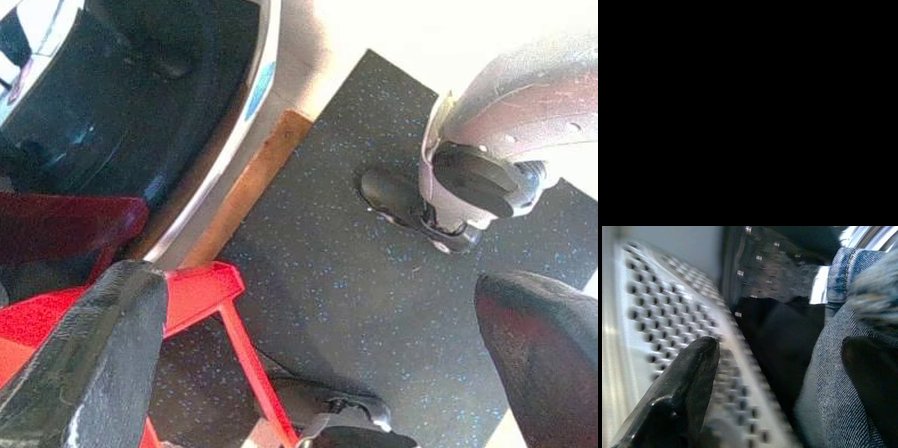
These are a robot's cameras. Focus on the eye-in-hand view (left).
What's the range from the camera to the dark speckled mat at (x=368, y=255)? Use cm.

Depth: 68.8 cm.

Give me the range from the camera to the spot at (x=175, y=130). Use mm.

About 601 mm from the camera.

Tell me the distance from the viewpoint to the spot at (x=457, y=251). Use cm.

It's about 67.2 cm away.

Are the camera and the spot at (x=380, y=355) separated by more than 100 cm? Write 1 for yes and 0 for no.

0

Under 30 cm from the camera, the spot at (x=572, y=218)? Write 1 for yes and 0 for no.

0

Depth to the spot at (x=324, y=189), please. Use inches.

27.6 in, roughly.

